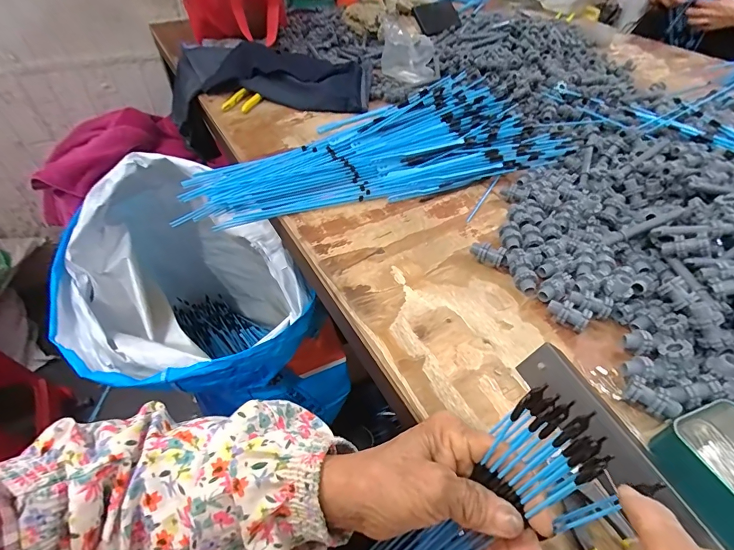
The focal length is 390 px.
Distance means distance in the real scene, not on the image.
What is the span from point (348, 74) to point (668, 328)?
0.685 meters

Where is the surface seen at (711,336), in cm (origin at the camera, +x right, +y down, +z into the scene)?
(29.9, 5.3, 34.0)

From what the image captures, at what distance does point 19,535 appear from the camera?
230 millimetres

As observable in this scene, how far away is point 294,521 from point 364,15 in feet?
3.986

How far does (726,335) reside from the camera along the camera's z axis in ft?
1.110

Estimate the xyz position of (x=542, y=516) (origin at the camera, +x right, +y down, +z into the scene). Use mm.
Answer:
(96, 133, 215)

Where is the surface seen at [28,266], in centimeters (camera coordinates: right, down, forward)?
(-115.1, -2.9, 134.1)

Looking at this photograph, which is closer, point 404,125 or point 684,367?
point 684,367

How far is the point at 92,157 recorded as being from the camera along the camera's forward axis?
943 mm

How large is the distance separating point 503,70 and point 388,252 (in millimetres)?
553

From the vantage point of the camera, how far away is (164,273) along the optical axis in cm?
96.3

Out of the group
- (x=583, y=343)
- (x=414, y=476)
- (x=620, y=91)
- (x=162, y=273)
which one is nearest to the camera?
(x=414, y=476)

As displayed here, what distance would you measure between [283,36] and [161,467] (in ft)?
3.445

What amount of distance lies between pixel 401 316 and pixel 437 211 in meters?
0.191

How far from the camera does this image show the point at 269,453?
0.259 m

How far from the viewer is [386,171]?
563mm

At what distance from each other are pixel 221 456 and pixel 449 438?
0.156 meters

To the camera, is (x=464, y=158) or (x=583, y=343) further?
(x=464, y=158)

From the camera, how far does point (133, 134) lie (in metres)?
1.023

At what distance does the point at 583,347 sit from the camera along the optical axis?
0.374 m

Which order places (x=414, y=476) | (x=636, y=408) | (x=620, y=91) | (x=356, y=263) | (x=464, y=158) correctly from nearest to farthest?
(x=414, y=476) < (x=636, y=408) < (x=356, y=263) < (x=464, y=158) < (x=620, y=91)

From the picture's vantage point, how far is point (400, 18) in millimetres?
991

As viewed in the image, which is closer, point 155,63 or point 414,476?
point 414,476
